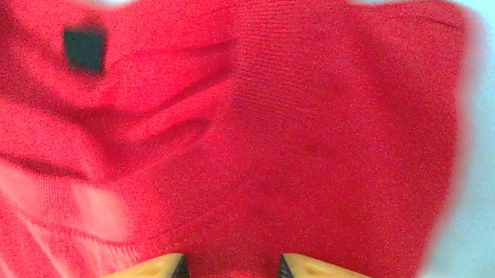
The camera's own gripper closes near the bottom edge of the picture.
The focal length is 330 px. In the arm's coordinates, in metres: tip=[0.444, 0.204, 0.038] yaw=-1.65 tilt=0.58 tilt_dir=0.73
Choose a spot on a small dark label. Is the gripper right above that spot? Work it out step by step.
Small dark label: at (84, 47)
Going straight down, the gripper lands at: (241, 262)
Gap right in the picture: about -0.061 m
Gap up in the picture: about 0.070 m
Picture right, in the arm's axes = (cos(yaw), sin(yaw)) = (cos(-1.65), sin(-1.65)) = (-0.079, -0.997)
Picture up, in the arm's axes = (-sin(yaw), cos(yaw)) = (0.997, -0.079)
Move = gap right * picture right + gap up * picture up = -0.061 * (-0.079, -0.997) + 0.070 * (0.997, -0.079) = (0.075, 0.055) m
Target = tip + move = (0.444, 0.204) + (0.075, 0.055) = (0.519, 0.259) m
Distance to move = sqrt(0.075^2 + 0.055^2) = 0.093 m
Lined up (within 0.02 m)? 0.093 >= 0.02, so no
